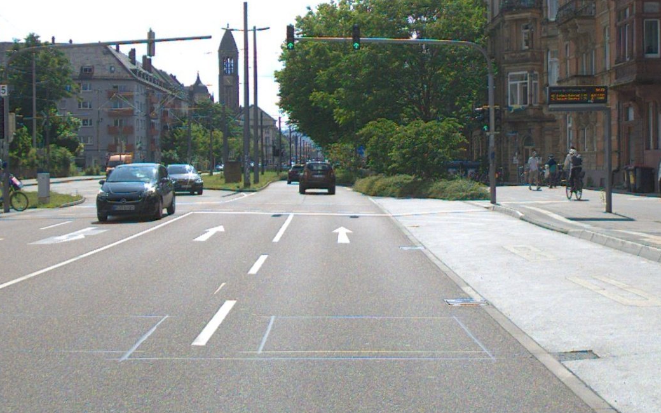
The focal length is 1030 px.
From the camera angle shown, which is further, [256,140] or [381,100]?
[381,100]

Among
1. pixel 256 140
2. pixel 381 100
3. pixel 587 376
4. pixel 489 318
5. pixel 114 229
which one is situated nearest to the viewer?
pixel 587 376

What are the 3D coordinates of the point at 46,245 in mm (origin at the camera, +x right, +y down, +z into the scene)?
(-5612, 734, 20576)

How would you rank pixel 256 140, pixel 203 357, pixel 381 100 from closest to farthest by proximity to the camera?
pixel 203 357 → pixel 256 140 → pixel 381 100

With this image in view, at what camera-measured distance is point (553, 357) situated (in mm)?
8383

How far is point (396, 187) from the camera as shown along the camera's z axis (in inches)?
1853

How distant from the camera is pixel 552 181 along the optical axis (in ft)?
169

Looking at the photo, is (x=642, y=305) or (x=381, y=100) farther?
(x=381, y=100)

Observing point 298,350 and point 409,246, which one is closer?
point 298,350

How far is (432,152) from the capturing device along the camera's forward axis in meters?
45.6

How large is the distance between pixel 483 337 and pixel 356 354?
1.57 meters

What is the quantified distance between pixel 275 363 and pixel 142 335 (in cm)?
196

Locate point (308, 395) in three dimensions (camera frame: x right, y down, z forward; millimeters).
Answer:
(-148, 1213, 6970)

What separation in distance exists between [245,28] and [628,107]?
21.6m

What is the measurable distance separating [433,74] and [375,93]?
18.8 feet

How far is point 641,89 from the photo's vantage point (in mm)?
39930

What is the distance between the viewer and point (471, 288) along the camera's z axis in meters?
13.1

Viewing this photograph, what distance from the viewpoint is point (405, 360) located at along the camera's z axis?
8.18 meters

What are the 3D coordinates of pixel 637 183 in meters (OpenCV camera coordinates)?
(12.57, -0.87, 41.49)

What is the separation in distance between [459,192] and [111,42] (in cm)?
1387

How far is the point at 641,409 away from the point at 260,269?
960 centimetres

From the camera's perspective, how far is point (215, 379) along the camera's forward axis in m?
7.47

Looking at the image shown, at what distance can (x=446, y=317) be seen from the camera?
10.5 m
